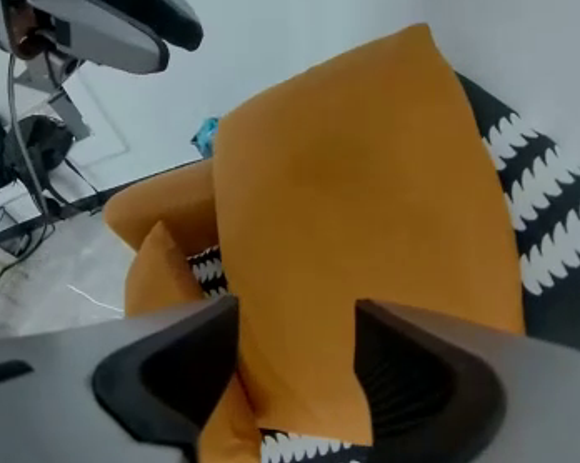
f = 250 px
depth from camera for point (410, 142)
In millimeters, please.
roughly 251 millimetres

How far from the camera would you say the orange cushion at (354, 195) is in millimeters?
roughly 270 millimetres

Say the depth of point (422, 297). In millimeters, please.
roughly 235 millimetres

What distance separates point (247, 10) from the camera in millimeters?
roughly 638 millimetres

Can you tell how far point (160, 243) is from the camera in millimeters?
roughly 396 millimetres

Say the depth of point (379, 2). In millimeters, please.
roughly 375 millimetres

